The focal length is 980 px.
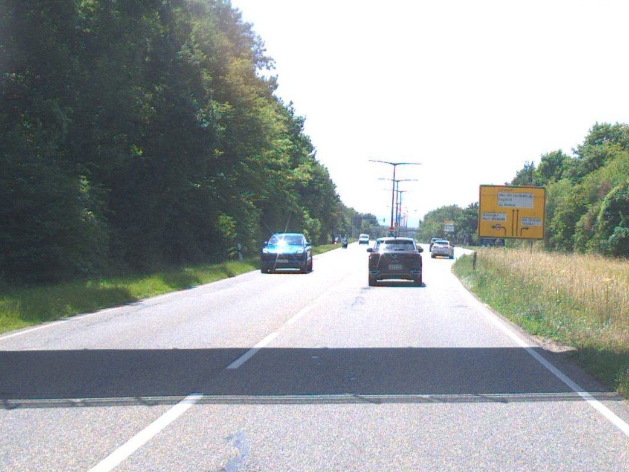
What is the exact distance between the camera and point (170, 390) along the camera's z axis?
32.4ft

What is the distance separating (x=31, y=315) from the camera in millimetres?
17894

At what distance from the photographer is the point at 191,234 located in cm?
5105

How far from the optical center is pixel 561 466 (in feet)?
21.2

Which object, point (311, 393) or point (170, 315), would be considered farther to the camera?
point (170, 315)

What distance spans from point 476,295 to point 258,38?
33.3m

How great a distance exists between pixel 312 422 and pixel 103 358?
5308 millimetres

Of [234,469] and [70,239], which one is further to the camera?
[70,239]

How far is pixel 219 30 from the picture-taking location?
55.5m

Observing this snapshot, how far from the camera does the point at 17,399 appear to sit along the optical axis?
9.34m

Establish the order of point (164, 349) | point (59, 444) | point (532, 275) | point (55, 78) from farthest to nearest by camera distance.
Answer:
point (55, 78) > point (532, 275) > point (164, 349) > point (59, 444)

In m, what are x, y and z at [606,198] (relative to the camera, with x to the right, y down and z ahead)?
(23.12, -2.83, 75.57)

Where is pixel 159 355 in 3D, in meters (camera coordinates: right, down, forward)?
(-1.94, 1.45, 12.64)

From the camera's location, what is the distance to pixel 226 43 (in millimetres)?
50882

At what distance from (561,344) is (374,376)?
16.2ft

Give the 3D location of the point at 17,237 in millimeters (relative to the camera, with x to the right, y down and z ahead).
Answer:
(-7953, 47, 27407)

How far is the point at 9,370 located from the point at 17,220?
1824 cm

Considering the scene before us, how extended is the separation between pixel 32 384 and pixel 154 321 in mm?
7499

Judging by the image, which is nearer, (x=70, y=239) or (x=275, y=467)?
(x=275, y=467)

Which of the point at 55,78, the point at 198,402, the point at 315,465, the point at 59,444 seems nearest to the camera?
the point at 315,465

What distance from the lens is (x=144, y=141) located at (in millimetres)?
43617

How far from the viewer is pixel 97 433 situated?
769cm

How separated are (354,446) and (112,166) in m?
28.7
